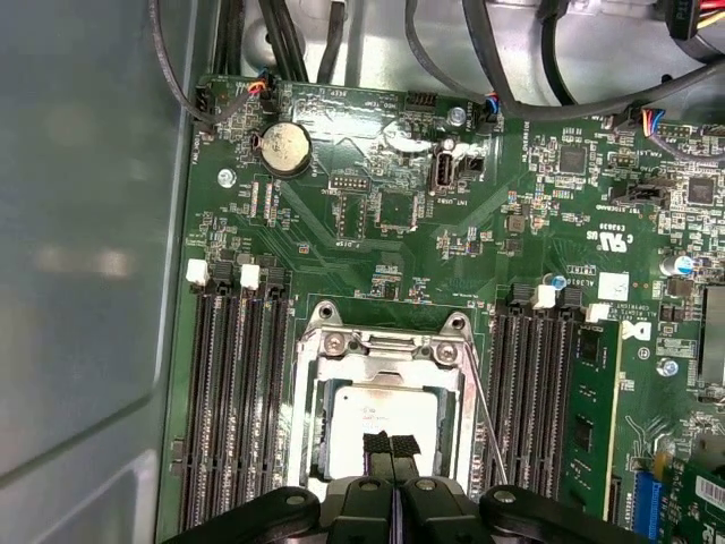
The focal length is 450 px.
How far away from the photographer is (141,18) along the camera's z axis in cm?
14.3

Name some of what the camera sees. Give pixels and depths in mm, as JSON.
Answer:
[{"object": "case wall", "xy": [91, 283], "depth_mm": 129}, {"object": "coin battery", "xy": [283, 149], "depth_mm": 183}, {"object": "silvery cpu cover", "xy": [391, 354], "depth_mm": 183}, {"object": "locking lever", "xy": [489, 425], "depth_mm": 187}]

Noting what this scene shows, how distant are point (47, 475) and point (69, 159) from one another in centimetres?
8.3

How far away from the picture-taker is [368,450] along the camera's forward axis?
143 mm

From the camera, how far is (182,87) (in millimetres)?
179

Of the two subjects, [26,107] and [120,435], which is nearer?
[26,107]

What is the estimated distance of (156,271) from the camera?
0.173 metres

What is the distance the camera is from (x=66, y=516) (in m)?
0.127

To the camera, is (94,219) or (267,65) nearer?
(94,219)

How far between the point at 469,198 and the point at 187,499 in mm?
172

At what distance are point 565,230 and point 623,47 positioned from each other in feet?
0.315

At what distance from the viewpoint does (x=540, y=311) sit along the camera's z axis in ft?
0.590

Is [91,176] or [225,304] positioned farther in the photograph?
[225,304]

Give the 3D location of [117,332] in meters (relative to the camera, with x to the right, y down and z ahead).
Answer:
(-0.081, 0.018, 0.147)

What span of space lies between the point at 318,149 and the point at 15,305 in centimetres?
12.4

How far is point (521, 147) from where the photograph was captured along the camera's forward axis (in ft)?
0.630

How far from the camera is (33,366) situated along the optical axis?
107mm

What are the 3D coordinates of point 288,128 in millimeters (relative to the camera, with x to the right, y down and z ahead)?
(-30, -61, 183)
